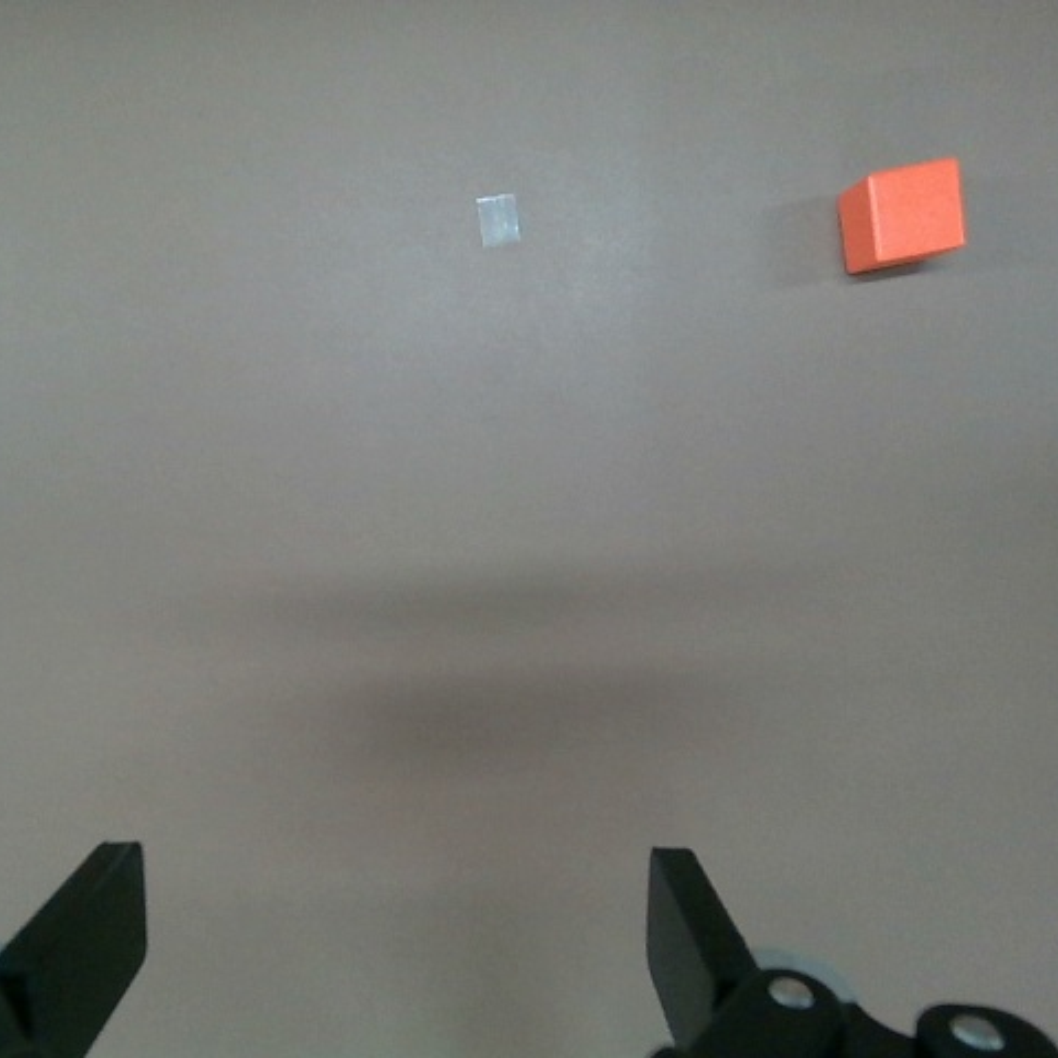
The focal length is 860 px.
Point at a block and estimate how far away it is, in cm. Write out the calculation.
Position in the image: (900, 219)
Edges: (892, 170), (911, 261)
Size in pixels = √((911 − 892)² + (261 − 170)²) = 93 px
True size ≈ 5.1 cm
Depth = focal length × true size ÷ size in pixels = 860 × 5.1 ÷ 93 = 47.2 cm
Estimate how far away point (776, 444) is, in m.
0.548
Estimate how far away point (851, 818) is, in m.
0.586
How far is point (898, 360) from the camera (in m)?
0.533
